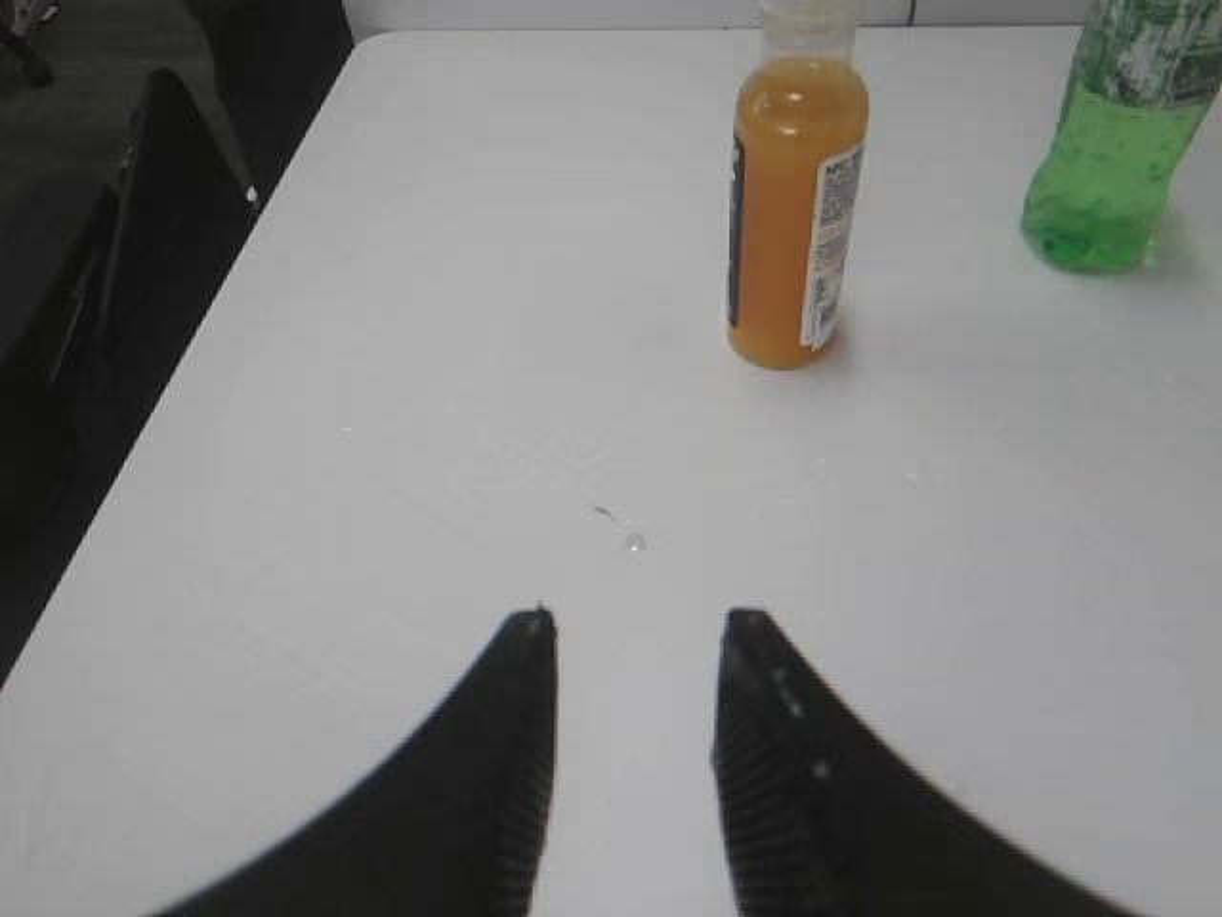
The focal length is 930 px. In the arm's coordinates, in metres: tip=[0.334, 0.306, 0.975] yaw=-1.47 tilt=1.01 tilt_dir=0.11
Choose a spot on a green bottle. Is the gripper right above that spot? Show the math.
Green bottle: pixel (1119, 132)
Spot straight below the gripper: below the image
Offset right in the image ~ 0.213 m
Offset up in the image ~ 0.308 m
Image right, in the arm's axes = (cos(yaw), sin(yaw)) = (cos(-1.47), sin(-1.47)) = (0.101, -0.995)
Image up, in the arm's axes = (-sin(yaw), cos(yaw)) = (0.995, 0.101)
Move = offset right * image right + offset up * image up = 0.213 * (0.101, -0.995) + 0.308 * (0.995, 0.101) = (0.328, -0.181) m
New position = tip + move = (0.334, 0.306) + (0.328, -0.181) = (0.662, 0.125) m
Distance to move = sqrt(0.328**2 + (-0.181)**2) = 0.375 m
Lined up (within 0.02 m)? 0.375 >= 0.02, so no
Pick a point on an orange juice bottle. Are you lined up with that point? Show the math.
Orange juice bottle: pixel (795, 209)
Spot straight below the gripper: below the image
Offset right in the image ~ 0.064 m
Offset up in the image ~ 0.248 m
Image right, in the arm's axes = (cos(yaw), sin(yaw)) = (cos(-1.47), sin(-1.47)) = (0.101, -0.995)
Image up, in the arm's axes = (-sin(yaw), cos(yaw)) = (0.995, 0.101)
Move = offset right * image right + offset up * image up = 0.064 * (0.101, -0.995) + 0.248 * (0.995, 0.101) = (0.253, -0.039) m
New position = tip + move = (0.334, 0.306) + (0.253, -0.039) = (0.587, 0.267) m
Distance to move = sqrt(0.253**2 + (-0.039)**2) = 0.256 m
Lined up (within 0.02 m)? 0.256 >= 0.02, so no
